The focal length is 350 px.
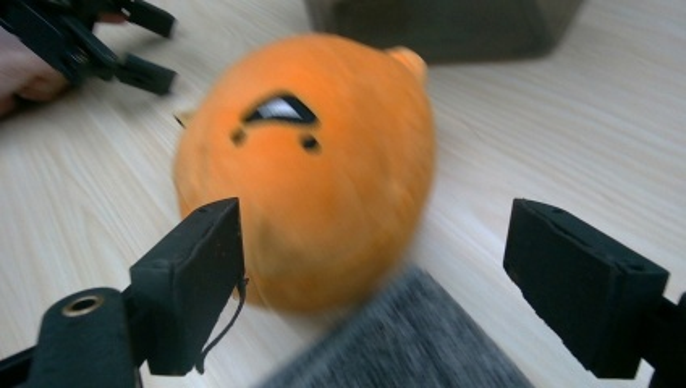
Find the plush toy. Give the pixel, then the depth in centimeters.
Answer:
[313,162], 13.6 centimeters

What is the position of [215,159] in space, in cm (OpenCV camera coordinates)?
(-4.8, -1.3, 13.4)

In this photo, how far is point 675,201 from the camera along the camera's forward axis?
7.80 inches

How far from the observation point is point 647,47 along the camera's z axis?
273 mm

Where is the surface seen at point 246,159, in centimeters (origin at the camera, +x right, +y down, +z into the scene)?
(-3.5, -1.3, 12.9)

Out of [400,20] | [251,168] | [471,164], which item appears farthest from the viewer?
[400,20]

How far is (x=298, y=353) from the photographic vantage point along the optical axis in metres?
0.173

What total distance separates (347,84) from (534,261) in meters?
0.095

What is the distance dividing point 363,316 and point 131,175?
0.647 ft

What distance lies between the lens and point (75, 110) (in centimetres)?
30.5

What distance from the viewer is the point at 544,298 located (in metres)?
0.083

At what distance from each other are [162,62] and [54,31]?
95 millimetres

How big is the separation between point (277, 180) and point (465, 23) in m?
0.208

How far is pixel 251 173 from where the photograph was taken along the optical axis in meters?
0.126

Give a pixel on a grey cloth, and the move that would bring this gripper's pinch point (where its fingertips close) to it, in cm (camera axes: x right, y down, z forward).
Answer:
[405, 343], offset (2.0, 6.2, 4.8)

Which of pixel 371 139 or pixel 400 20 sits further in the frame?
pixel 400 20

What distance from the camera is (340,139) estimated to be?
0.443ft

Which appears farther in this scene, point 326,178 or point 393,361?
point 393,361

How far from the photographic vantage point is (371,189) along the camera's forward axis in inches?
5.62
